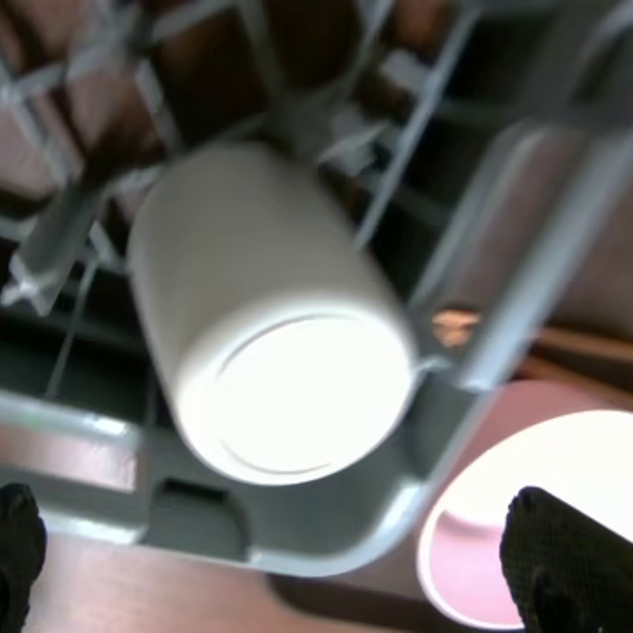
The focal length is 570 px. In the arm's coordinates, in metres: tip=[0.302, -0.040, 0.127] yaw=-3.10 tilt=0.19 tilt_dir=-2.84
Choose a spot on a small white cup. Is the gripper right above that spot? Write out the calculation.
Small white cup: at (275, 326)
Where the gripper would land: (233, 408)
Error right in the image ≈ 0.009 m
Error up in the image ≈ 0.020 m
Image right, in the arm's axes = (cos(yaw), sin(yaw)) = (cos(-3.10), sin(-3.10)) = (-0.999, -0.042)
Image up, in the arm's axes = (-sin(yaw), cos(yaw)) = (0.042, -0.999)
Move = error right × image right + error up × image up = 0.009 × (-0.999, -0.042) + 0.020 × (0.042, -0.999) = (-0.008, -0.020) m
Goal = tip + move = (0.302, -0.040) + (-0.008, -0.020) = (0.294, -0.060) m
Distance to move = √((-0.008)² + (-0.020)²) = 0.022 m
Lined up (within 0.02 m)? 0.022 ≥ 0.02, so no
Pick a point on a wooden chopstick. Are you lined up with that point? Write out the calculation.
Wooden chopstick: at (581, 343)
Where the gripper would land: (233, 408)
Error right in the image ≈ 0.172 m
Error up in the image ≈ -0.044 m, after correcting for the viewing angle (in raw pixels, the point is above the landing spot)
Image right, in the arm's axes = (cos(yaw), sin(yaw)) = (cos(-3.10), sin(-3.10)) = (-0.999, -0.042)
Image up, in the arm's axes = (-sin(yaw), cos(yaw)) = (0.042, -0.999)
Move = error right × image right + error up × image up = 0.172 × (-0.999, -0.042) + (-0.044) × (0.042, -0.999) = (-0.174, 0.037) m
Goal = tip + move = (0.302, -0.040) + (-0.174, 0.037) = (0.128, -0.003) m
Distance to move = √((-0.174)² + 0.037²) = 0.178 m
Lined up (within 0.02 m)? 0.178 ≥ 0.02, so no
